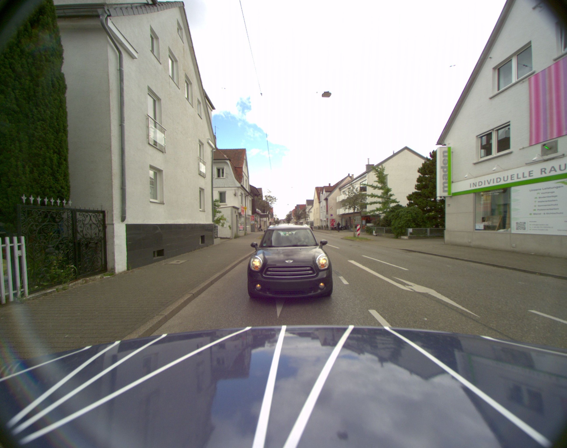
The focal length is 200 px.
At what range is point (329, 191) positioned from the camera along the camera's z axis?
47373 millimetres

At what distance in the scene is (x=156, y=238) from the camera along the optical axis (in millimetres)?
7755

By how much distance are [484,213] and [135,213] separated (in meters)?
18.3

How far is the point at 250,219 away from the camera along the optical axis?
33.3 m

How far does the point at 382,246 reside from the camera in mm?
14712

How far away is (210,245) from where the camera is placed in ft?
44.9

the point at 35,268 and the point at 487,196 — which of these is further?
the point at 487,196

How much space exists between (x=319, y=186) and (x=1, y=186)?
189 ft

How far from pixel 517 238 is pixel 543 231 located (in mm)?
962

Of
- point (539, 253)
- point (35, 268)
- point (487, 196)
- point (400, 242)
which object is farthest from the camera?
point (400, 242)

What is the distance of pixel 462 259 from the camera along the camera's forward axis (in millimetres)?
8864

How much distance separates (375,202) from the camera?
30243 millimetres

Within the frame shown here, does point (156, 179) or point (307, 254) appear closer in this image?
point (307, 254)

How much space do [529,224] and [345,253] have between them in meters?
7.83

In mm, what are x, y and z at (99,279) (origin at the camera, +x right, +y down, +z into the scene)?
(-5233, 1497, 5616)

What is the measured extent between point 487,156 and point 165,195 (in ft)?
61.4

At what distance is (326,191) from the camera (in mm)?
47406

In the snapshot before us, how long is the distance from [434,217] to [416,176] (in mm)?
15944

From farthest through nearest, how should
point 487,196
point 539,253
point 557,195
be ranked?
point 487,196 → point 539,253 → point 557,195

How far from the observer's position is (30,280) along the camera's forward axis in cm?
405

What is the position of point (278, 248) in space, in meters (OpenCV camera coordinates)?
(-0.18, 0.64, 5.82)

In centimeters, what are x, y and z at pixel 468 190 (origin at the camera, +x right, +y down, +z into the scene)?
(1053, -204, 1139)
